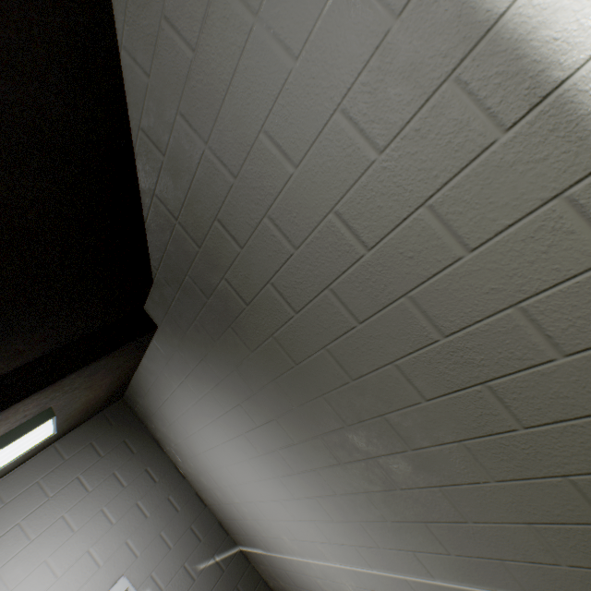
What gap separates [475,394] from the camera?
88cm

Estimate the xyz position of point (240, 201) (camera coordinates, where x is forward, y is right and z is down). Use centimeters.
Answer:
(108, -20, -34)

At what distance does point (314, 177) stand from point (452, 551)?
1550mm

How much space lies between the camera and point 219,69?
0.91 meters

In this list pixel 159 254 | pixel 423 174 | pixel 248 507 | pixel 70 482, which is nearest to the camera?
pixel 423 174

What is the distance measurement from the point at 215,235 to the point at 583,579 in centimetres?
171

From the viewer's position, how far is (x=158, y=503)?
2.67 metres

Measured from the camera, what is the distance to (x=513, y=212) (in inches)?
25.8

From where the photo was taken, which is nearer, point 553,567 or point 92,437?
point 553,567

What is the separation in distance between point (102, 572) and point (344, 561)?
6.36ft

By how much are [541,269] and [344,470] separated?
119 centimetres

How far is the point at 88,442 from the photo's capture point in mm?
2623

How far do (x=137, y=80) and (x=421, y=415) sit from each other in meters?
1.60

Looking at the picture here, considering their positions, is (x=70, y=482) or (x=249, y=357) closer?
(x=249, y=357)

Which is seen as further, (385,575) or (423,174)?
(385,575)

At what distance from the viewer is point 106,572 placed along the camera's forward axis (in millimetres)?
2289

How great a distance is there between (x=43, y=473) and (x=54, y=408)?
1146 millimetres

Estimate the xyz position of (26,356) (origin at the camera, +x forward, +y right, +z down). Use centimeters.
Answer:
(138, -125, 29)

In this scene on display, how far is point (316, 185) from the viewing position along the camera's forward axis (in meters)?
0.89

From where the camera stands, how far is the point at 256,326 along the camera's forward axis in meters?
1.32

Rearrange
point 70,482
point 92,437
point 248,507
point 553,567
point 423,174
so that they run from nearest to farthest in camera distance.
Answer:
point 423,174 < point 553,567 < point 248,507 < point 70,482 < point 92,437

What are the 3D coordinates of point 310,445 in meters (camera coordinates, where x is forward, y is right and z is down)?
(1.46, 0.08, 0.74)

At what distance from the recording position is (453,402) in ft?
3.04
